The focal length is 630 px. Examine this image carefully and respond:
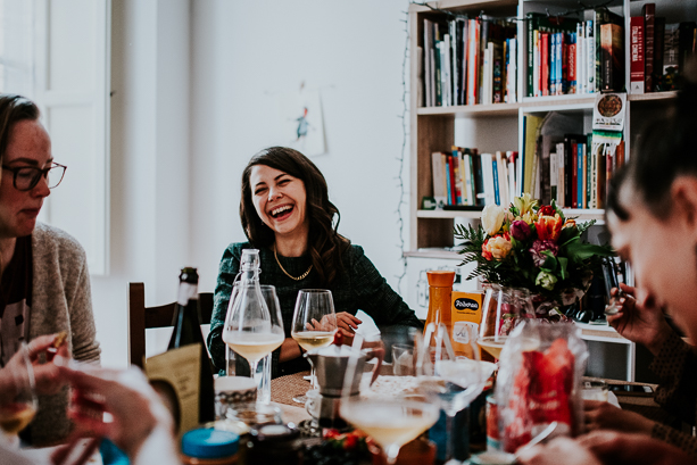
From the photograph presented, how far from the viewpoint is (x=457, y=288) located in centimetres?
288

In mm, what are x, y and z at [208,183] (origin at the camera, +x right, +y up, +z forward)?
(-846, 296, 3796)

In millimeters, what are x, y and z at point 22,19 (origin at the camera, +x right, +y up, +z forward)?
(-1716, 1118, 3244)

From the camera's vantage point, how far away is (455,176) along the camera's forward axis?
9.84 feet

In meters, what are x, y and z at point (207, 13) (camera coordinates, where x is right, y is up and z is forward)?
(-0.85, 1.32, 3.75)

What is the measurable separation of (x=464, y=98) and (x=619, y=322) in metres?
1.67

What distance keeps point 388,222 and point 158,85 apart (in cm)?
150

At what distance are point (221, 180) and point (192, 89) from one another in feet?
1.92

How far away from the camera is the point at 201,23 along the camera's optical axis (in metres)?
3.76

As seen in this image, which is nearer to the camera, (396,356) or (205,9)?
(396,356)

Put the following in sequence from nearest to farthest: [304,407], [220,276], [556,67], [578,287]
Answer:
[304,407] < [578,287] < [220,276] < [556,67]

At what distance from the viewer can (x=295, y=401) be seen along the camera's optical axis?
1.34 metres

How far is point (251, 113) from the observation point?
12.1 ft

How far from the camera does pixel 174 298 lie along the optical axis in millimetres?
3696

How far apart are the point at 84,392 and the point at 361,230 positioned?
2712 mm

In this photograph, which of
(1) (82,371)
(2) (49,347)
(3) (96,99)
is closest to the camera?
(1) (82,371)

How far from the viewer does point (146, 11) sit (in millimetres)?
3465

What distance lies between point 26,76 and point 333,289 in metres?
2.27

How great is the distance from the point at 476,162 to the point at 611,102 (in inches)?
24.9

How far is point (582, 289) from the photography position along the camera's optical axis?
1547mm

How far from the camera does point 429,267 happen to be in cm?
312

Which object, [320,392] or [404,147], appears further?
[404,147]

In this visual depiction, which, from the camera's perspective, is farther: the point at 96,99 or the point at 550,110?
the point at 96,99
